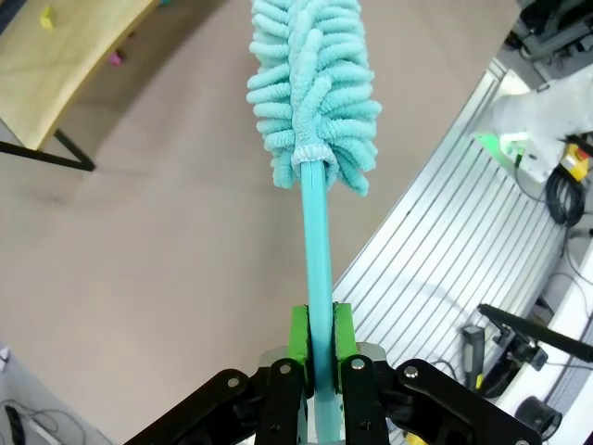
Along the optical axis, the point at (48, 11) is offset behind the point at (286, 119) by 0.136 metres.
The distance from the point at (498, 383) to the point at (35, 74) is 1.041 metres.
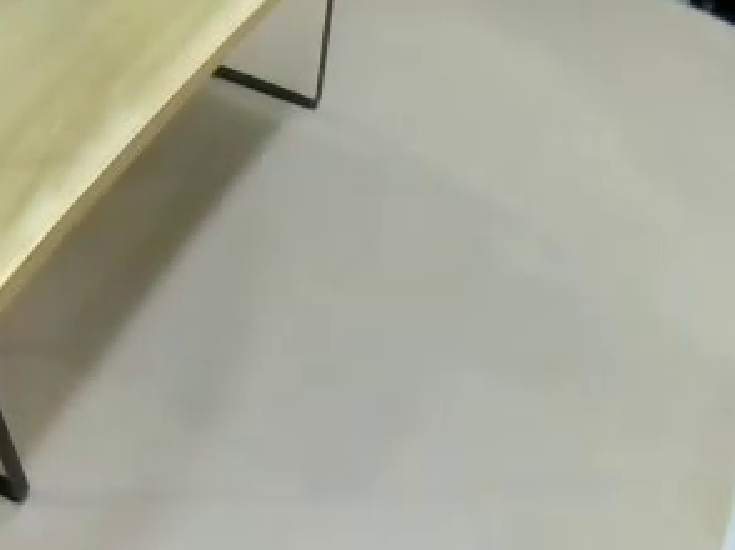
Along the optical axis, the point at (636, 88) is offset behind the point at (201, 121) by 0.123 metres.
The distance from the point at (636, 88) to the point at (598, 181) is 0.155 metres.
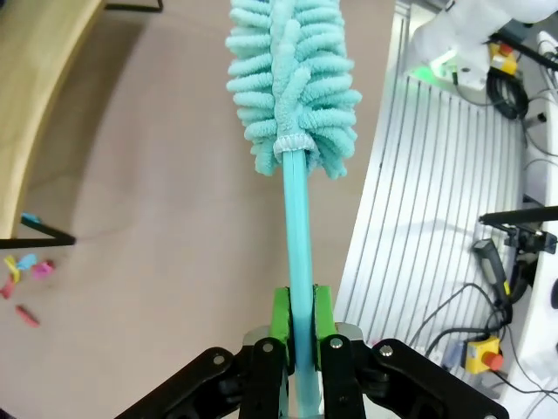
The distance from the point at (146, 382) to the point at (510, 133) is 0.985 metres.
